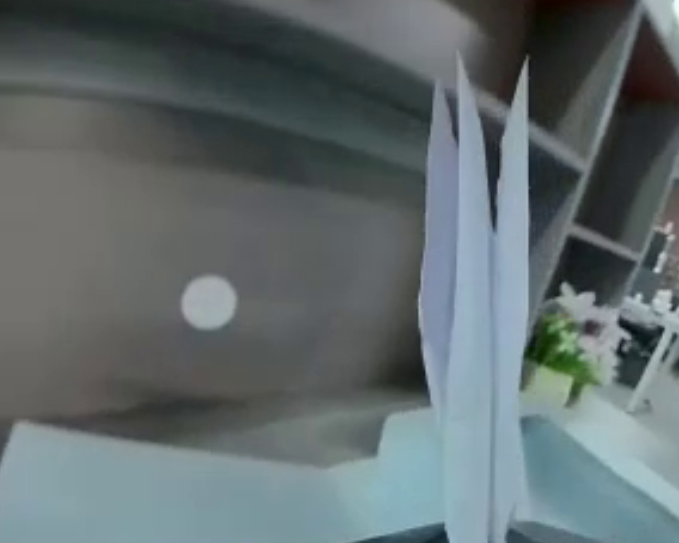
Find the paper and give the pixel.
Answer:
[476,360]

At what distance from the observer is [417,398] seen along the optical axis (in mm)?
442

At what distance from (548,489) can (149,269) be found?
452 millimetres

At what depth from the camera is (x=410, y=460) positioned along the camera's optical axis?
12.35 inches

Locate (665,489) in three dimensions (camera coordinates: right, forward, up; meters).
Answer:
(0.313, 0.216, -0.213)

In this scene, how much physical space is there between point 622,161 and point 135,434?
751 millimetres

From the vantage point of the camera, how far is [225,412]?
361 mm

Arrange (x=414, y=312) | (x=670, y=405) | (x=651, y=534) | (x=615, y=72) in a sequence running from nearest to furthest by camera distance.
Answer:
(x=651, y=534) < (x=615, y=72) < (x=414, y=312) < (x=670, y=405)

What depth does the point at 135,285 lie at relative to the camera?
12.43 inches

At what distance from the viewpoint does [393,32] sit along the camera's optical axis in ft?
1.097

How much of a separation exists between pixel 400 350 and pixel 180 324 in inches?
10.25

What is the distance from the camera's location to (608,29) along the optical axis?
297mm

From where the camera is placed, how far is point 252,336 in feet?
1.225

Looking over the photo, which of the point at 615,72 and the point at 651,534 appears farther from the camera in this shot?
the point at 615,72

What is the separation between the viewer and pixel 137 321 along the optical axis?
1.063ft

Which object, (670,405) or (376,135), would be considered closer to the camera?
(376,135)

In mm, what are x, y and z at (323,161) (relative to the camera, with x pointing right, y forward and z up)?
(-17, 349, 102)

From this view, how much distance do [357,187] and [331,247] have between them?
0.065 meters
